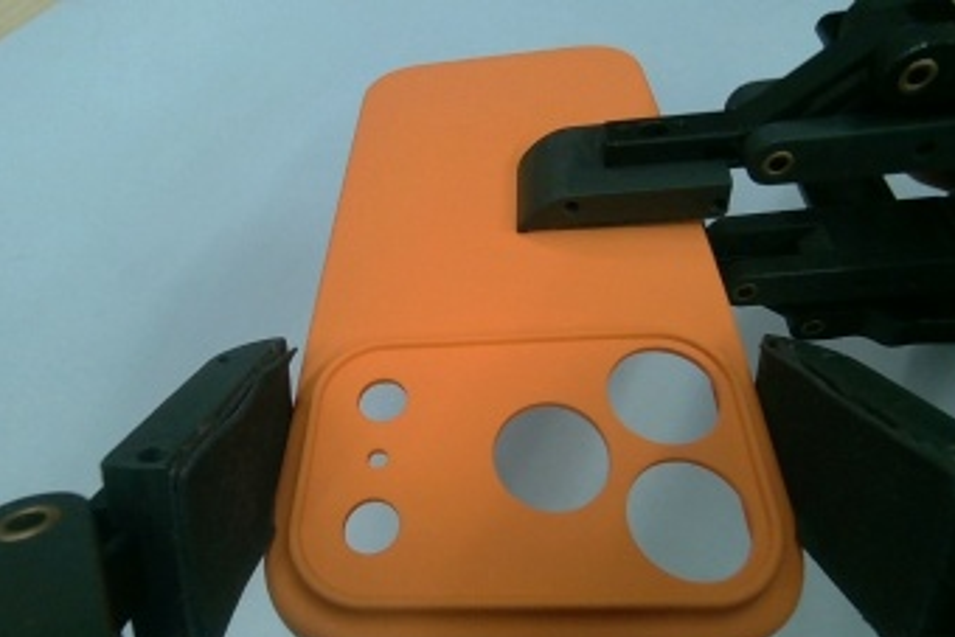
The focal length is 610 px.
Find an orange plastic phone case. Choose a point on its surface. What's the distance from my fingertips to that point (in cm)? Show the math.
Where the fingertips would meet: pixel (512, 371), depth ≈ 11.2 cm
Orange plastic phone case: pixel (487, 315), depth ≈ 10.2 cm
Forward = object depth - fingertip depth = 10.2 - 11.2 = -1.0 cm
Right of the fingertips ≈ -0.5 cm
Down from the fingertips ≈ -1.0 cm
Distance = √(forward² + right² + down²) = √((-1.0)² + (-0.5)² + (-1.0)²) = 1.5 cm
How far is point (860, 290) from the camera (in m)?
0.133
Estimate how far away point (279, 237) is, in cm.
28.1
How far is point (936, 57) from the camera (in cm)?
9.1
